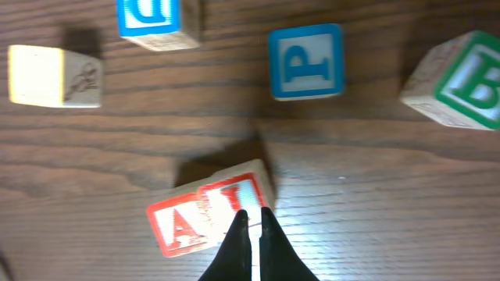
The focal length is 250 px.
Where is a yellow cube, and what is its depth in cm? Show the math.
Location: (54, 76)
Opposite edges: (53, 107), (56, 47)
Apparent span = sqrt((56 - 53)**2 + (107 - 47)**2) = 60 px
True span ~ 3.0 cm
Depth = focal length * true span / apparent span = 250 * 3.0 / 60 = 12.5 cm
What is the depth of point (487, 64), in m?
0.098
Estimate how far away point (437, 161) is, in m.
0.132
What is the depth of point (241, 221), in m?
0.083
